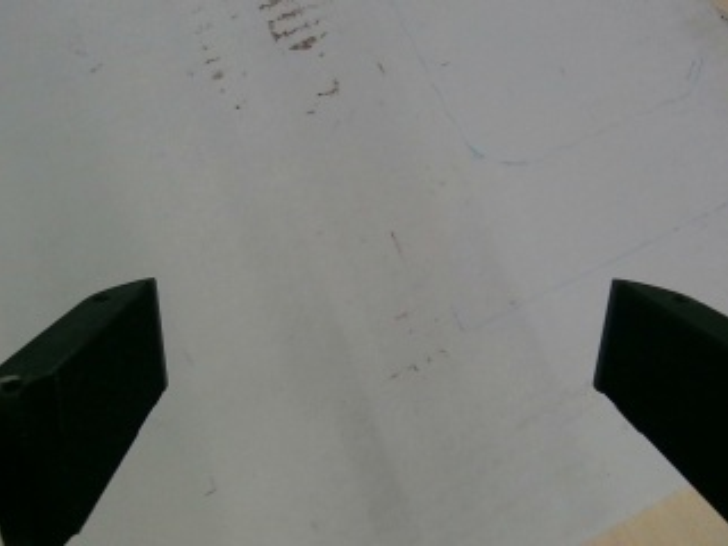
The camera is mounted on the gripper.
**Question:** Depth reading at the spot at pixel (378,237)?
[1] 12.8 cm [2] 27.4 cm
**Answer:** 2

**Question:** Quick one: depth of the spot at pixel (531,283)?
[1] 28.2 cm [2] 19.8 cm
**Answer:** 1

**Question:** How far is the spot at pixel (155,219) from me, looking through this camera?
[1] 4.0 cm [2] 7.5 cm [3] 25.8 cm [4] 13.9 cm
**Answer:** 3

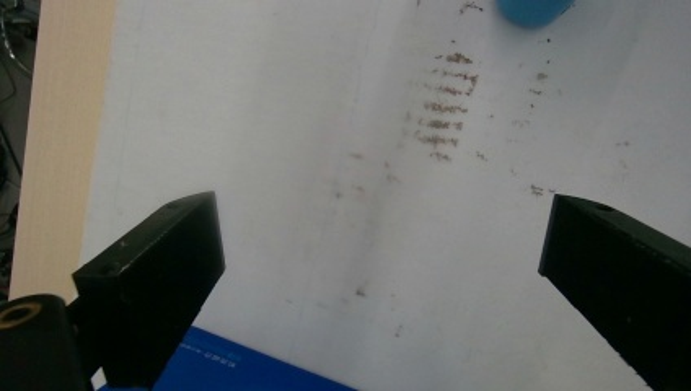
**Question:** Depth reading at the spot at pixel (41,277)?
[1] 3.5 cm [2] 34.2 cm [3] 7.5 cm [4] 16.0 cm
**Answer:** 2

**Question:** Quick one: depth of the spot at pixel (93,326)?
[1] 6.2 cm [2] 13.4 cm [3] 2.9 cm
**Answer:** 1

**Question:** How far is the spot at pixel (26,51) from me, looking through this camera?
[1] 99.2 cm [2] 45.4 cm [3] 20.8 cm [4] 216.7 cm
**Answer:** 1

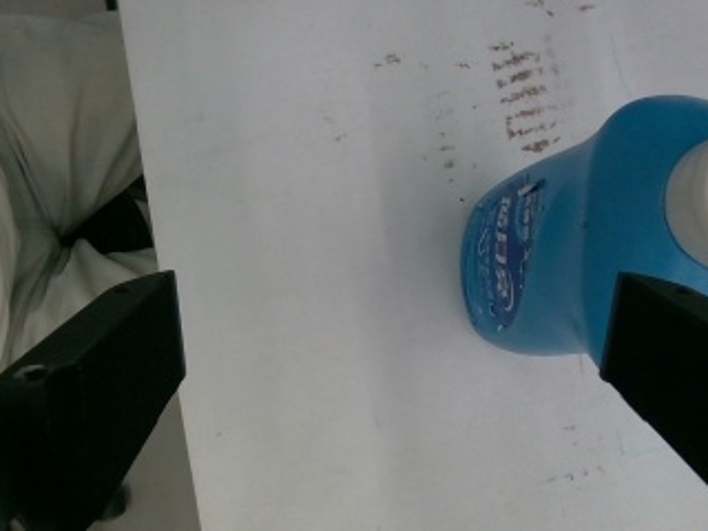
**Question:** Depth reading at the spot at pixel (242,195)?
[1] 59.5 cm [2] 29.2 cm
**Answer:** 2

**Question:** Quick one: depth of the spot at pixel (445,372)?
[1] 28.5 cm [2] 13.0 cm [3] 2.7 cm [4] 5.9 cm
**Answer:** 1

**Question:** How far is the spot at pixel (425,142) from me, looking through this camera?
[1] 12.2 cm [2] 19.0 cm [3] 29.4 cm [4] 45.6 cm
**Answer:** 3

